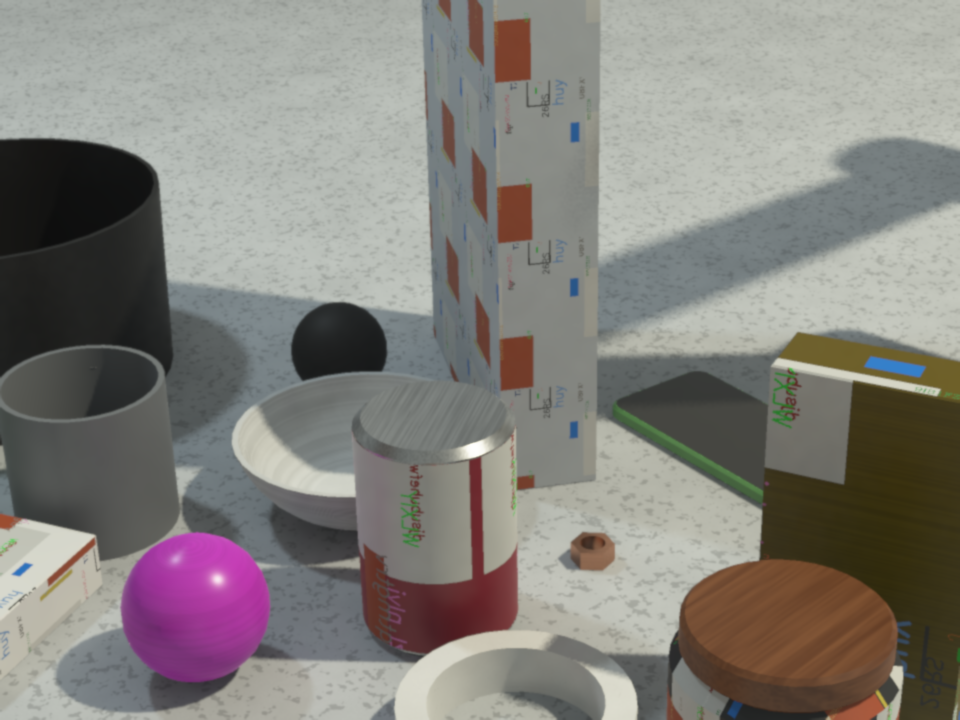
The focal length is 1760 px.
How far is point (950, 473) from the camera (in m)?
0.688
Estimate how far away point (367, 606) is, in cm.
81.9
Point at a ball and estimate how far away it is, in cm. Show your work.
Location: (338, 342)
Edge pixels: (291, 345), (384, 333)
Apparent span = √((384 - 291)² + (345 - 333)²) = 94 px
True span ≈ 5.4 cm
Distance from the camera = focal length × true span / apparent span = 1760 × 5.4 / 94 = 101.1 cm
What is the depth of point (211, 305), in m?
1.164
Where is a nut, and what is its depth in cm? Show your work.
Location: (592, 551)
Edge pixels: (570, 551), (614, 551)
Apparent span = 614 - 570 = 44 px
True span ≈ 2.2 cm
Distance from the camera = focal length × true span / apparent span = 1760 × 2.2 / 44 = 88.0 cm
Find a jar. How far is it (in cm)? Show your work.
Location: (783, 647)
Edge pixels: (672, 640), (896, 640)
Apparent span = 896 - 672 = 224 px
True span ≈ 8.1 cm
Distance from the camera = focal length × true span / apparent span = 1760 × 8.1 / 224 = 63.6 cm
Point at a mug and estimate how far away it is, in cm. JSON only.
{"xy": [94, 455], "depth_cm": 86.4}
